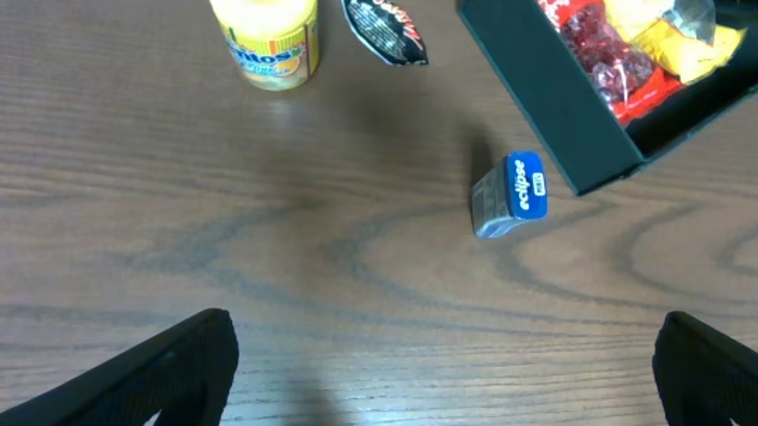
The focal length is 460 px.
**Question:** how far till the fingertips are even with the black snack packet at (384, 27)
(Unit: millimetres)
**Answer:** 276mm

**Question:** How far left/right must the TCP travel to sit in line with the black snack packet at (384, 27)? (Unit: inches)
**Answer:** left 1.6in

